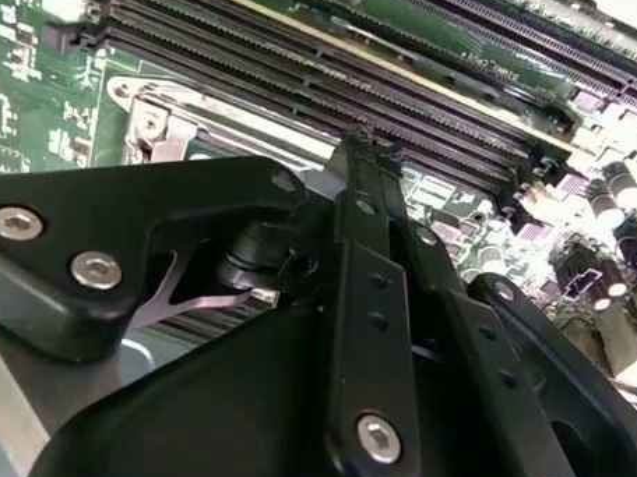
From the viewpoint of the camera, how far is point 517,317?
11.1 cm

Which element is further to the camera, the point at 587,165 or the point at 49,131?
the point at 49,131

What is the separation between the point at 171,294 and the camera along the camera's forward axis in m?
0.099

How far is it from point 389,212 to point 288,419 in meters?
0.066

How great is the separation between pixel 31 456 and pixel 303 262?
2.22 inches

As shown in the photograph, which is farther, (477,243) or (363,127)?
(477,243)

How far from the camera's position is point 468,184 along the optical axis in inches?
6.98

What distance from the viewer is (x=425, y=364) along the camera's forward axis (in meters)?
0.091

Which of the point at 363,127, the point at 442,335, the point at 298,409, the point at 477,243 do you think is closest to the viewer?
the point at 298,409

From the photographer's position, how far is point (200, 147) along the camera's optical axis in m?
0.178

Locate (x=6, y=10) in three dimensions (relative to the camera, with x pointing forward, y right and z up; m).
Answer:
(0.162, -0.094, 0.069)

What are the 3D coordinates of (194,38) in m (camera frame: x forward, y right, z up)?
(0.156, -0.036, 0.058)

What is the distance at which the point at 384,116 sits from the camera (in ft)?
0.546

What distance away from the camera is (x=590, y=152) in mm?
139

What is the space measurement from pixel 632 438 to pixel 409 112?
0.350 feet

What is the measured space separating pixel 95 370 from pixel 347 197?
6.2 centimetres

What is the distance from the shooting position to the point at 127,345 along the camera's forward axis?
0.815 ft

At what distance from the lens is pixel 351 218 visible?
11.0 cm

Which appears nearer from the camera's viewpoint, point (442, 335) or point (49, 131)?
point (442, 335)

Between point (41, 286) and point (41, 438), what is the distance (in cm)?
1.7

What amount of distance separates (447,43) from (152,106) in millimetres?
91

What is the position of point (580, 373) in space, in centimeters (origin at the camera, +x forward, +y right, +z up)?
(10.1, 4.7, -2.4)

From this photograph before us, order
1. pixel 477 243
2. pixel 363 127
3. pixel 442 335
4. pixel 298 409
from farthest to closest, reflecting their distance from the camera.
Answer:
pixel 477 243
pixel 363 127
pixel 442 335
pixel 298 409
